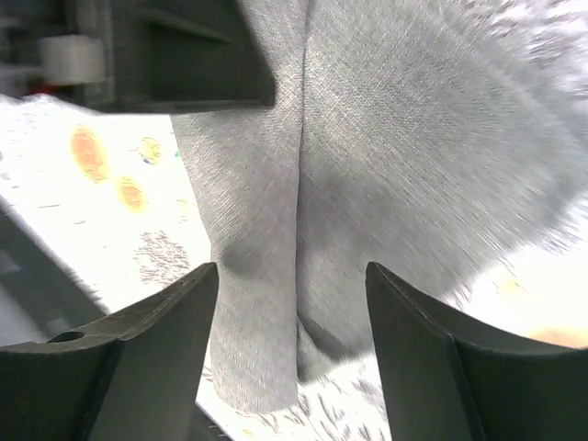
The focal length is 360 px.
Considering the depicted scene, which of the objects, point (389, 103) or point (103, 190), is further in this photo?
point (103, 190)

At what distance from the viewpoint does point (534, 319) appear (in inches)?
6.58

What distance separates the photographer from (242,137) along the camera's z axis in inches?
6.73

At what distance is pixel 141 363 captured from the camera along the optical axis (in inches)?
3.03

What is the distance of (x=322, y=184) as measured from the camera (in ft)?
0.59

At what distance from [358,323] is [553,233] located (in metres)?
0.10

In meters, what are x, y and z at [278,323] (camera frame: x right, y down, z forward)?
(-0.009, 0.056, 0.204)

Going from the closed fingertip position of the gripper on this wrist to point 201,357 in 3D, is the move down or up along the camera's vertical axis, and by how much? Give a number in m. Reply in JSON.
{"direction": "down", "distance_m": 0.028}

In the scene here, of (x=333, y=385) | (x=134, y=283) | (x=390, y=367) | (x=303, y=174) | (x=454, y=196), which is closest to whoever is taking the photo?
(x=390, y=367)

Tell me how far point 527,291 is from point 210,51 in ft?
0.55

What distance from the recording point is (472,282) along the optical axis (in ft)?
0.56

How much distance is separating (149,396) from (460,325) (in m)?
0.07

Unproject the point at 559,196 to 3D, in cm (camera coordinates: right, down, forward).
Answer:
(10.8, -1.2, 14.6)

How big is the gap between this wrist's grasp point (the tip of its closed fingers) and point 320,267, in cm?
5.2

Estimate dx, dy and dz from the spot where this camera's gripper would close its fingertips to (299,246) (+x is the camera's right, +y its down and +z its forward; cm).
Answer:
(0.4, -0.7, 4.9)

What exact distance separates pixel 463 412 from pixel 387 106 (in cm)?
12.6

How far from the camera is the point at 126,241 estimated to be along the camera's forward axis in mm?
247

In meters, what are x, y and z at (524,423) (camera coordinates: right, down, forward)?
(0.034, 0.030, 0.053)

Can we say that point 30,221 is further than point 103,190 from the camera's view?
Yes

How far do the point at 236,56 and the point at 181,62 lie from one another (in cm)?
2.9

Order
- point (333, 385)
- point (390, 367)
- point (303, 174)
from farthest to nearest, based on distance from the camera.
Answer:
1. point (333, 385)
2. point (303, 174)
3. point (390, 367)

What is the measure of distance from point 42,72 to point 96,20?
0.02 meters

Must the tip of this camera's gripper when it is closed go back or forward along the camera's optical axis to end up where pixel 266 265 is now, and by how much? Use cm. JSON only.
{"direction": "forward", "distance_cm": 4.1}

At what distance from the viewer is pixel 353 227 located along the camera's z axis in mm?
183

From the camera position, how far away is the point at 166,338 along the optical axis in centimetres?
9.2

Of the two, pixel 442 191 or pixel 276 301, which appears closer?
pixel 442 191

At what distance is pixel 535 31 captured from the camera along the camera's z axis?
0.427 feet
